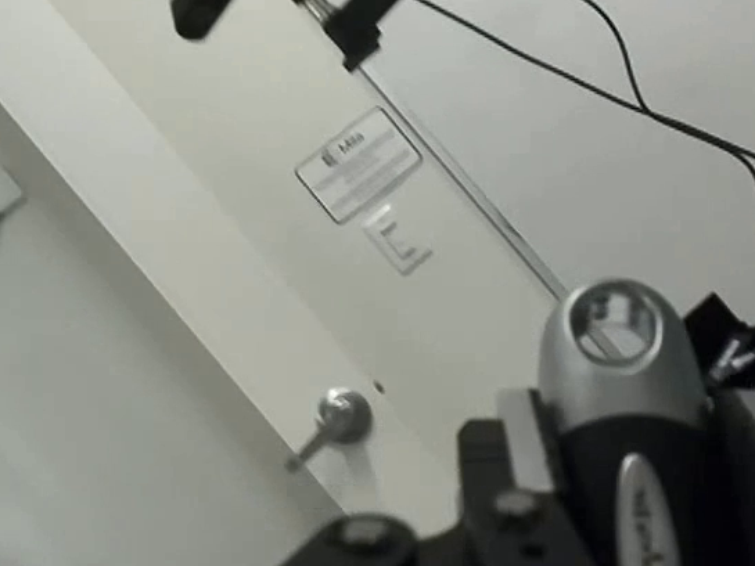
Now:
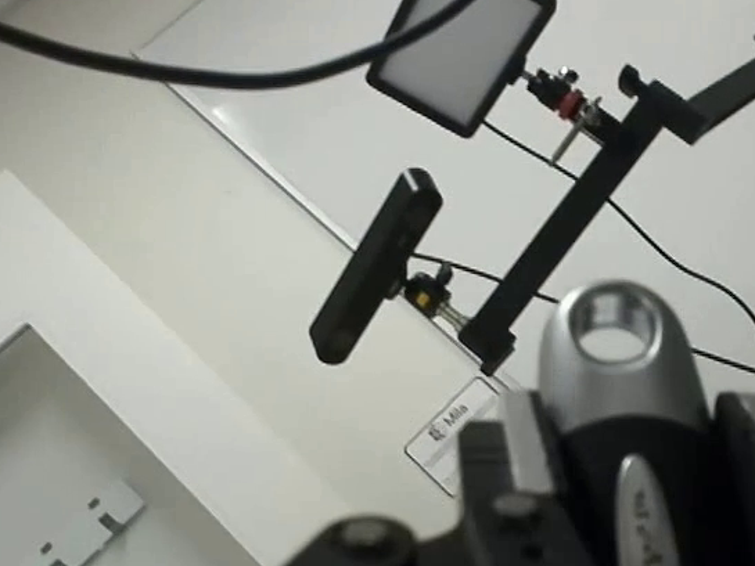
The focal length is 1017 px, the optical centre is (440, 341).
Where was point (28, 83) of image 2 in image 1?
out of view
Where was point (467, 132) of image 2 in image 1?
out of view
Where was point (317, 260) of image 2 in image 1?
out of view
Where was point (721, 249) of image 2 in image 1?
[645, 7]
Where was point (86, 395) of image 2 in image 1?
out of view
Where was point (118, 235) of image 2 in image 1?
out of view
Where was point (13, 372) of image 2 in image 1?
out of view
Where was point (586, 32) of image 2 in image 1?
out of view
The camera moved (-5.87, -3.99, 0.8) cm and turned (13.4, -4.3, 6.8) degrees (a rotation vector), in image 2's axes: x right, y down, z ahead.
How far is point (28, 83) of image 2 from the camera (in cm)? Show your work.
In image 1: out of view, so can't triangulate
Estimated depth ≈ 200.0 cm
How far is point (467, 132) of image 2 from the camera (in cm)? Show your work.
In image 1: out of view, so can't triangulate
Estimated depth ≈ 78.6 cm
